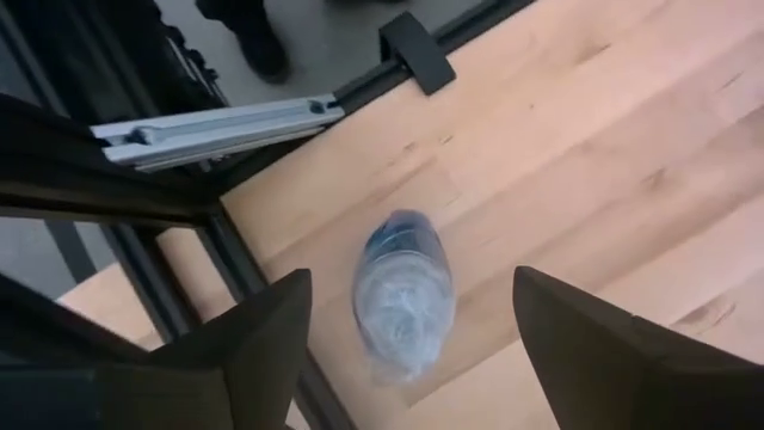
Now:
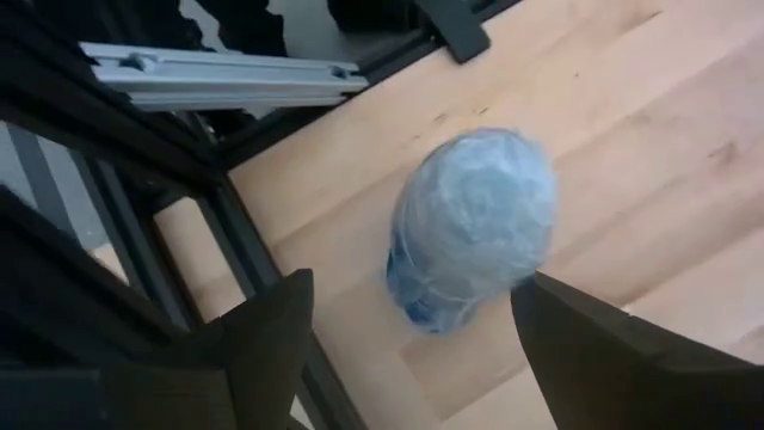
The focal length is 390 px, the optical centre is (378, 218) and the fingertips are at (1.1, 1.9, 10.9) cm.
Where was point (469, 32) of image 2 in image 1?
[435, 66]
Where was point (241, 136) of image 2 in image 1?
[232, 162]
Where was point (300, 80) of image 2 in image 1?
[281, 123]
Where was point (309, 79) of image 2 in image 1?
[289, 120]
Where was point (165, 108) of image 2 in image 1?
[167, 166]
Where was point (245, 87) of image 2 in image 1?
[233, 139]
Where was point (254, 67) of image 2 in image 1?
[240, 118]
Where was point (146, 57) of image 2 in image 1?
[148, 129]
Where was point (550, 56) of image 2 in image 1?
[509, 88]
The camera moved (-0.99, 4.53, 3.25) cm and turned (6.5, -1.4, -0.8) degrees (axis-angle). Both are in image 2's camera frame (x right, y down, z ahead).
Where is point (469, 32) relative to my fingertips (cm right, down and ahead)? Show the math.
Same point in image 1: (435, 66)
Lens distortion: small
Corrected for the turn = (435, 66) rotated by (-6.5, 1.4, 0.8) degrees = (444, 115)
Shift in y = 115 - 32 = 83 px
Pixels from centre = 115 - 218 = -103 px
Depth = (focal length * move down - pixels from centre * move ahead) / shift = (390 * 4.53 - (-103) * 3.25) / 83 = (1766.7 - (-334.75)) / 83 = 2101.45 / 83 = 25.3 cm
Right of the camera = (x - centre x) * depth / focal length = (469 - 378) * 25.3 / 390 = 5.9 cm
Down from the camera = (y - centre y) * depth / focal length = (32 - 218) * 25.3 / 390 = -12.1 cm
Offset = (right, down, depth) - fingertips = (5.9, -12.1, 25.3) - (1.1, 1.9, 10.9) = (4.8, -14.0, 14.4) cm
Would the fingertips close on that exact spot? no
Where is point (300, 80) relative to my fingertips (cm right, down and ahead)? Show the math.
Same point in image 1: (281, 123)
Lens distortion: small
Corrected for the turn = (281, 123) rotated by (-6.5, 1.4, 0.8) degrees = (294, 168)
Shift in y = 168 - 80 = 88 px
Pixels from centre = 168 - 218 = -50 px
Depth = (focal length * move down - pixels from centre * move ahead) / shift = (390 * 4.53 - (-50) * 3.25) / 88 = (1766.7 - (-162.5)) / 88 = 1929.2 / 88 = 21.9 cm
Right of the camera = (x - centre x) * depth / focal length = (300 - 378) * 21.9 / 390 = -4.4 cm
Down from the camera = (y - centre y) * depth / focal length = (80 - 218) * 21.9 / 390 = -7.7 cm
Offset = (right, down, depth) - fingertips = (-4.4, -7.7, 21.9) - (1.1, 1.9, 10.9) = (-5.5, -9.6, 11.0) cm
Would the fingertips close on that exact spot? no
